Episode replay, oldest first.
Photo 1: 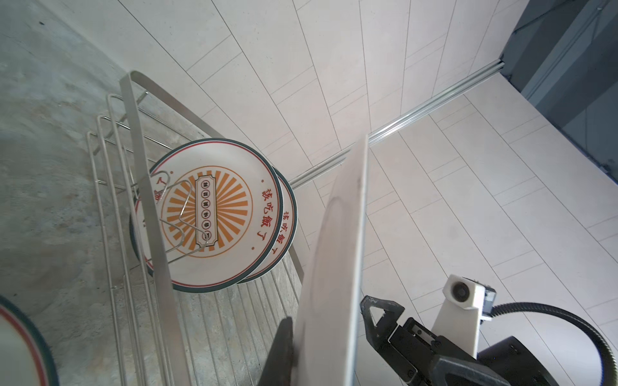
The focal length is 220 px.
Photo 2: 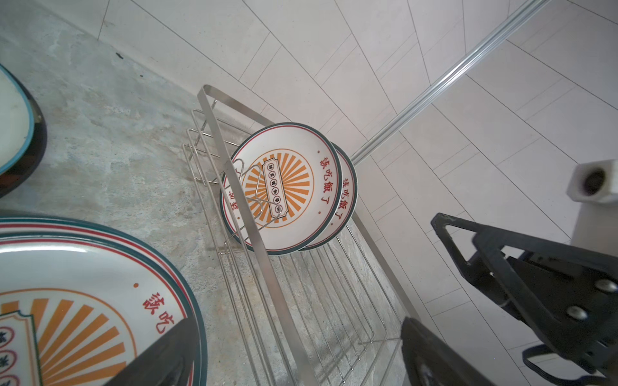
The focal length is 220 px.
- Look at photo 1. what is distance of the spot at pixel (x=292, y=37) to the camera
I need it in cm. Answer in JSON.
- {"value_cm": 47.7}
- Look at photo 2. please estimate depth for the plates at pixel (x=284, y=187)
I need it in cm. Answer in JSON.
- {"value_cm": 30.6}
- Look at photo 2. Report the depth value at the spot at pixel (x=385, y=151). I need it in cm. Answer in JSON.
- {"value_cm": 86.2}
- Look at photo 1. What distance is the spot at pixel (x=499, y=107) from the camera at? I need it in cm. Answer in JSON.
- {"value_cm": 75.7}
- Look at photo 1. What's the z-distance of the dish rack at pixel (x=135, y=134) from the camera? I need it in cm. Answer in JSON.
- {"value_cm": 19.3}
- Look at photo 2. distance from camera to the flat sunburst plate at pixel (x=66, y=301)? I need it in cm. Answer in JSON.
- {"value_cm": 14.8}
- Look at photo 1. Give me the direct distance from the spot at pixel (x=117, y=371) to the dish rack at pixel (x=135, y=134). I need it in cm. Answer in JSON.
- {"value_cm": 20.3}
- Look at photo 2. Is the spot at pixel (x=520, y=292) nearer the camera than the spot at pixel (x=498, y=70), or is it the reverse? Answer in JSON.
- {"value": "spot at pixel (x=520, y=292)"}
